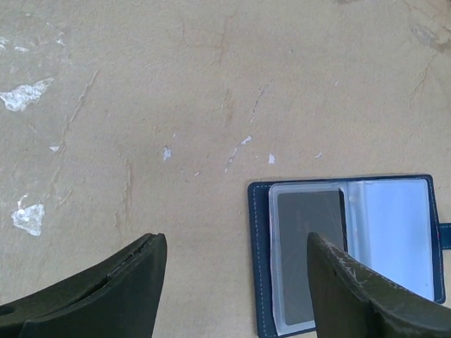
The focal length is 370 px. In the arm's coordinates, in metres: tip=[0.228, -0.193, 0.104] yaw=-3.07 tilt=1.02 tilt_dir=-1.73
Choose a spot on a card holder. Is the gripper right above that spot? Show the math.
Card holder: pixel (395, 236)
Going straight down, the gripper lands at: (190, 239)
Gap right in the picture ~ 0.148 m
Gap up in the picture ~ 0.001 m
Picture right, in the arm's axes = (cos(yaw), sin(yaw)) = (cos(-3.07), sin(-3.07)) = (-0.997, -0.072)
Picture up, in the arm's axes = (-sin(yaw), cos(yaw)) = (0.072, -0.997)
Move = gap right * picture right + gap up * picture up = 0.148 * (-0.997, -0.072) + 0.001 * (0.072, -0.997) = (-0.147, -0.012) m
Target = tip + move = (0.228, -0.193) + (-0.147, -0.012) = (0.081, -0.205) m
Distance to move = sqrt((-0.147)**2 + (-0.012)**2) = 0.147 m
Lined up (within 0.02 m)? 0.147 >= 0.02, so no
